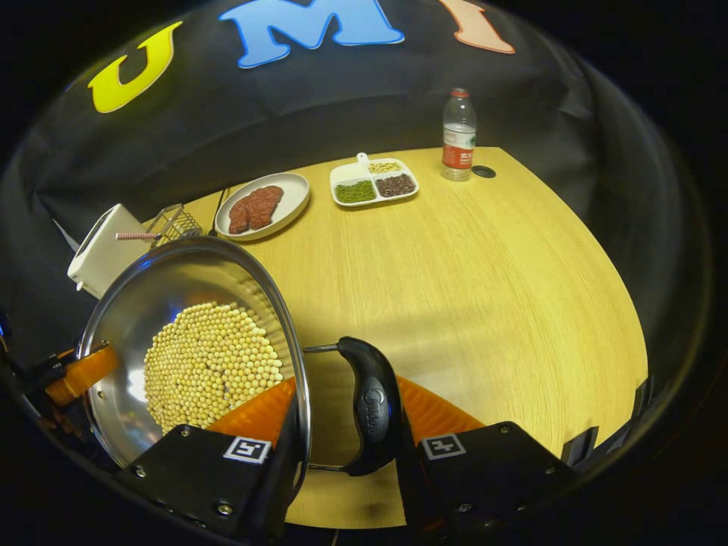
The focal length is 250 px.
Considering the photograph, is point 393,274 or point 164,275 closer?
point 164,275

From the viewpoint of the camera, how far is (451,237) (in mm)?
347

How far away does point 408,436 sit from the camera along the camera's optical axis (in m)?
0.073

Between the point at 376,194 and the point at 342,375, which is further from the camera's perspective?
the point at 376,194

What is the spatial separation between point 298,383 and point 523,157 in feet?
2.532

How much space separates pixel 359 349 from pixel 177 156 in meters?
0.664

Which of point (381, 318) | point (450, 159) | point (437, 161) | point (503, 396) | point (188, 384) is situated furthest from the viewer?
point (437, 161)

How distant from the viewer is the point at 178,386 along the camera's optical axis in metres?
0.140

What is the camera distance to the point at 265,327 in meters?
0.170

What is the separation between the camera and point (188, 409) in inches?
5.00

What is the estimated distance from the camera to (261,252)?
39.0 cm

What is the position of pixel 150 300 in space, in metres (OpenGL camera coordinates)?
(-0.205, -0.029, -0.168)

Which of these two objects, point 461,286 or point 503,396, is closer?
point 503,396

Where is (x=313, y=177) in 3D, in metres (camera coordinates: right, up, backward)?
(-0.112, 0.252, -0.515)

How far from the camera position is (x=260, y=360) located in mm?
156

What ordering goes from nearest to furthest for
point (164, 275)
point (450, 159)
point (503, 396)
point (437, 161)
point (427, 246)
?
point (164, 275), point (503, 396), point (427, 246), point (450, 159), point (437, 161)

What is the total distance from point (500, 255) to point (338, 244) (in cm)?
24.5

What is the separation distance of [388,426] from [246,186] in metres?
0.573

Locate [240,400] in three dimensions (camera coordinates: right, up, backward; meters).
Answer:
(-0.087, -0.104, -0.136)

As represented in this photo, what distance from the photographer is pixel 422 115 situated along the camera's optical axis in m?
0.445

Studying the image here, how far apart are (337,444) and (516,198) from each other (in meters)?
0.520

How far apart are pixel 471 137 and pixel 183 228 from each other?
601 millimetres

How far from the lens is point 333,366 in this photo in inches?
9.98
